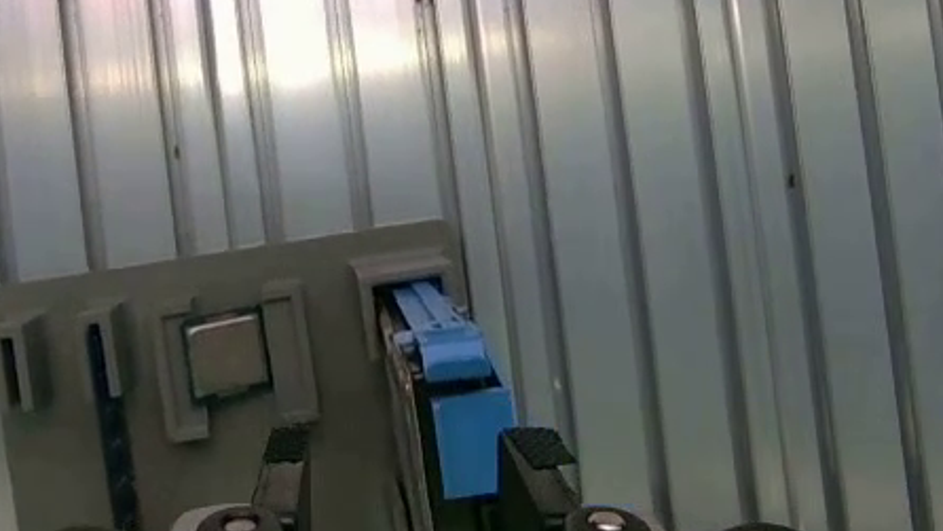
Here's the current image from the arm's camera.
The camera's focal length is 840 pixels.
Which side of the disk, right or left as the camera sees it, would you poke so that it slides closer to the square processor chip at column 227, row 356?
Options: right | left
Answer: right
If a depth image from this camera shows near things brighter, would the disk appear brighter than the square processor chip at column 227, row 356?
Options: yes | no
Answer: yes
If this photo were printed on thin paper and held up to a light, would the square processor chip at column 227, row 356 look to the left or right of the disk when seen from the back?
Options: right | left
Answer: right
